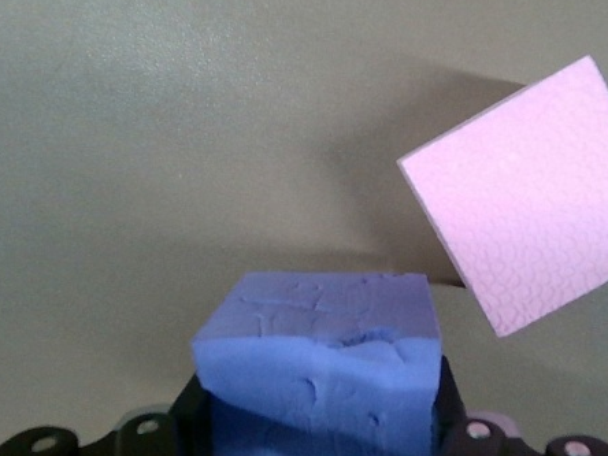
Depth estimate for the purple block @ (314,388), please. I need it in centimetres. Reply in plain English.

That's 13.1 cm.

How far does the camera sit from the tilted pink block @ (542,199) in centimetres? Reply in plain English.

14.3 cm or so.

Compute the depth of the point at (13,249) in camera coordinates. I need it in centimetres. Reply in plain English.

Maybe 23.5 cm.

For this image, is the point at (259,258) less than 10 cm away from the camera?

No

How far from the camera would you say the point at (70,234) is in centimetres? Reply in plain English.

I'd estimate 23.0 cm.

